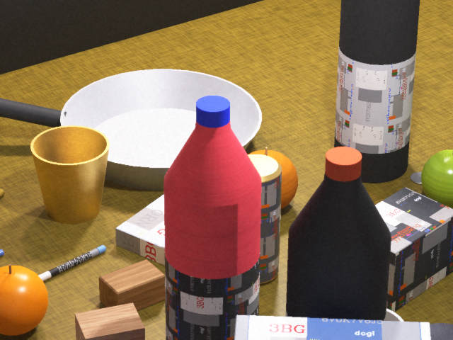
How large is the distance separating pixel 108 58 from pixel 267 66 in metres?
0.21

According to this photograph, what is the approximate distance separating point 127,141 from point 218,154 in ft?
1.86

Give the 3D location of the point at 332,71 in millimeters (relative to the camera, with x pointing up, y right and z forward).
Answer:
(128, 138, 2180)

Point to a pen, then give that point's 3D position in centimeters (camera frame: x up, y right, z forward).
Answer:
[72,263], at (-10.0, -16.5, 178.4)

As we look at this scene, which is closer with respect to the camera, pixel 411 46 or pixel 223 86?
pixel 411 46

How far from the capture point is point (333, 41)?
88.83 inches

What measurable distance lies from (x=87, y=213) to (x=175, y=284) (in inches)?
14.08

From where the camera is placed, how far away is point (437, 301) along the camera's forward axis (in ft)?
5.71

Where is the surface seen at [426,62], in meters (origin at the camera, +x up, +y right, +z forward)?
(0.142, 0.265, 2.205)

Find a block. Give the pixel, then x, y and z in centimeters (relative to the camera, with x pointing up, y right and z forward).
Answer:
(133, 286), at (-11.9, -9.5, 170.4)

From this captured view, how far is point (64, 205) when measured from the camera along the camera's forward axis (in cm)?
184.5

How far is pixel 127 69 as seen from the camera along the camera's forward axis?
2182 mm

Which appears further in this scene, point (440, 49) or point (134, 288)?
point (440, 49)

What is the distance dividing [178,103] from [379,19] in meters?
0.35

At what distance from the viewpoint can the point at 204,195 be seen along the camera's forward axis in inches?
57.50

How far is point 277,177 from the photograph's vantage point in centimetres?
170.3

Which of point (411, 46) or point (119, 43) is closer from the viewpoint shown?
point (411, 46)

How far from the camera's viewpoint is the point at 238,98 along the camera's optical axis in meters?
2.04

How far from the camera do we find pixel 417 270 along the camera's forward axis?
67.99 inches
